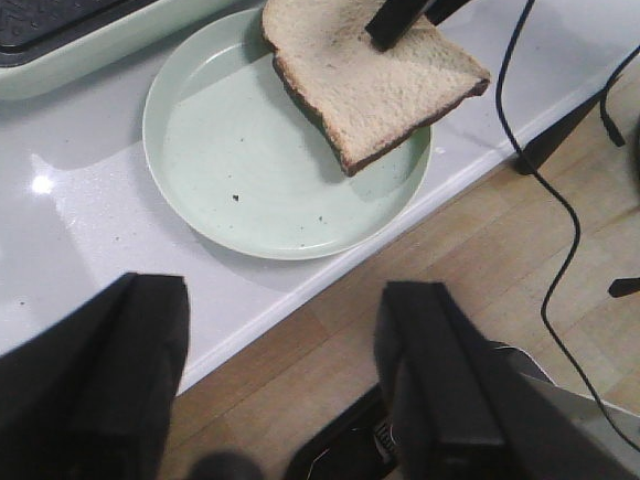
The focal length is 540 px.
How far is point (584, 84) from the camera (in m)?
0.392
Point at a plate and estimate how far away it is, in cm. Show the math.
Location: (238, 162)
Opposite edges: (159, 71), (382, 229)
Span in pixels = √((382 - 159)² + (229 - 71)²) = 273 px
Actual span ≈ 17.6 cm
Distance = focal length · actual span / span in pixels = 540 · 17.6 / 273 = 34.8 cm
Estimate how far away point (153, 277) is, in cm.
11.1
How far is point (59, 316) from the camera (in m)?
0.315
